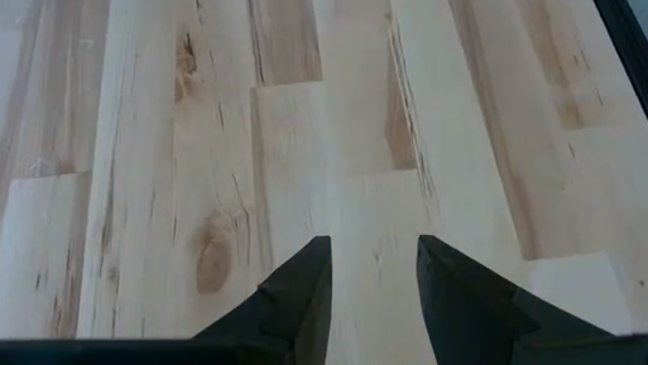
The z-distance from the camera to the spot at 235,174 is 22.3 centimeters.
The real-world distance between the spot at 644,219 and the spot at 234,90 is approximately 23.5 centimeters.
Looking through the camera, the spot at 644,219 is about 20.4 centimeters away.
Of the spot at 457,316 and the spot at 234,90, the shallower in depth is the spot at 457,316.
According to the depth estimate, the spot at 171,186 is 22.2 centimeters from the camera.
